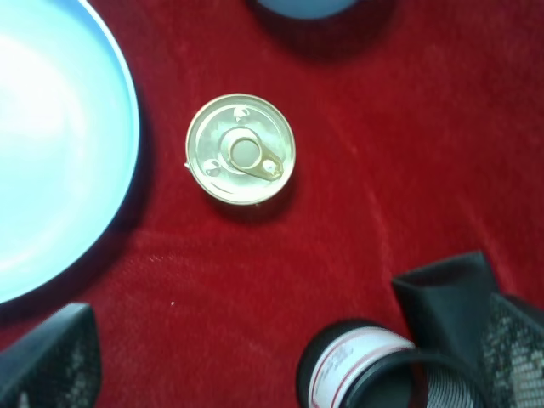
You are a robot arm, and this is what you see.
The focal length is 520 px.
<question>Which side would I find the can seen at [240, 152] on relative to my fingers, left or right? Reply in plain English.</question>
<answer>Pretty sure it's left.</answer>
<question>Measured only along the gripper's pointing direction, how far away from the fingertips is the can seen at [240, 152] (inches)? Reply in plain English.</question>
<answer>7.9 inches forward.</answer>
